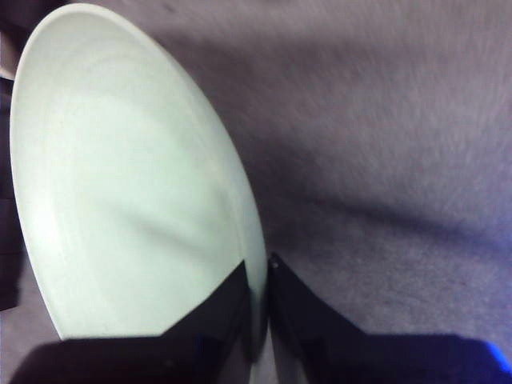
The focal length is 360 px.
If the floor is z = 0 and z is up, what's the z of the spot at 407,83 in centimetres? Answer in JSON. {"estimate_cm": 0.0}
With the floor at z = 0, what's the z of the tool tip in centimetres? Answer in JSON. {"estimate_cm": 7.5}
